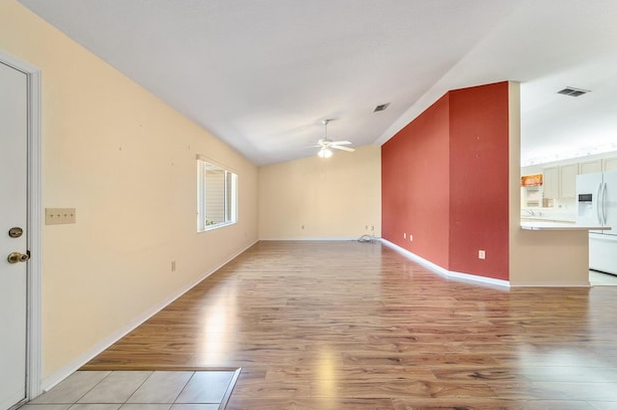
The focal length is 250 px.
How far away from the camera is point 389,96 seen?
3.90 meters

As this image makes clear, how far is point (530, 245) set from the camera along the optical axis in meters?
3.55

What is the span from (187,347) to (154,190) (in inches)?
63.9

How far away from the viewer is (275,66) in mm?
2430

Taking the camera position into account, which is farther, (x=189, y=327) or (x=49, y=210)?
(x=189, y=327)

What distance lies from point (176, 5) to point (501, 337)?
11.8 feet

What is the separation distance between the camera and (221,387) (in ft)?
5.50

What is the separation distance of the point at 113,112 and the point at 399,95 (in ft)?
12.2

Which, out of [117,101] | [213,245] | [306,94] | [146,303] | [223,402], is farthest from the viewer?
[213,245]

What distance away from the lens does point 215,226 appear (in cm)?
465

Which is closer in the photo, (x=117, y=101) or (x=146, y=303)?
(x=117, y=101)

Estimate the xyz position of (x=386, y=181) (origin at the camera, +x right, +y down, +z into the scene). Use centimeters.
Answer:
(239, -72, 758)

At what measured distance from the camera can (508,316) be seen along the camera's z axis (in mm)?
2649

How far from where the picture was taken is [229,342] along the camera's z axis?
2210mm

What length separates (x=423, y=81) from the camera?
3.53 metres

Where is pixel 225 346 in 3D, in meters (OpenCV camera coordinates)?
(-0.71, 1.21, 2.15)

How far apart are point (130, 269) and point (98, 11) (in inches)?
80.2

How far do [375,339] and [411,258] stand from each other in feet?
11.9

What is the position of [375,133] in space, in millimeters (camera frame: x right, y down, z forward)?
(1759, -1886, 6504)

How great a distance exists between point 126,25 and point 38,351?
2.16 metres

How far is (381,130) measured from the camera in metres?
6.26

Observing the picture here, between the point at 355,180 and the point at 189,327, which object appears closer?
the point at 189,327

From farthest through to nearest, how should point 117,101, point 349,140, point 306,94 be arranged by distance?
point 349,140 → point 306,94 → point 117,101
